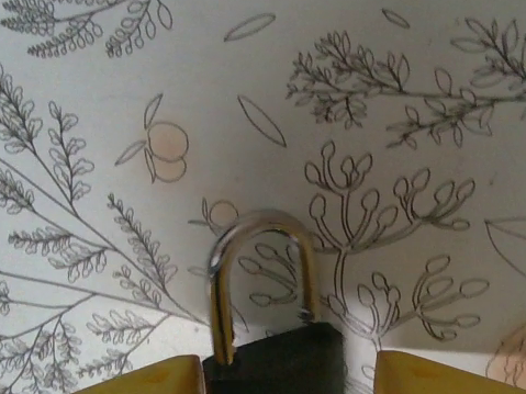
[request] How far off is the padlock at (275,387) from whoever took this picture? Roughly is fine.
[reply] 4 in
[request] Is the separation between the silvery shackle at (258,267) and the tool tip below 0.5 in?
[reply] No
